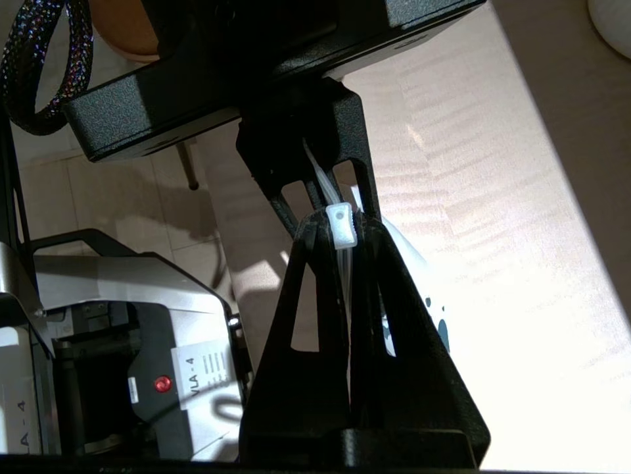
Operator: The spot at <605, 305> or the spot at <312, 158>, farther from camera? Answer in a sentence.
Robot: It would be the spot at <605, 305>.
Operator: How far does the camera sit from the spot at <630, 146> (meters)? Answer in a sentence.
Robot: The camera is 0.271m from the spot at <630, 146>.
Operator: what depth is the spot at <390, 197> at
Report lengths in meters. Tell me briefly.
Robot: 0.253m, roughly.
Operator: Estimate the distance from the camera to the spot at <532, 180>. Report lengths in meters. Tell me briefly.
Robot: 0.261m, roughly.
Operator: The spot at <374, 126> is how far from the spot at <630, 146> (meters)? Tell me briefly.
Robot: Just about 0.164m.
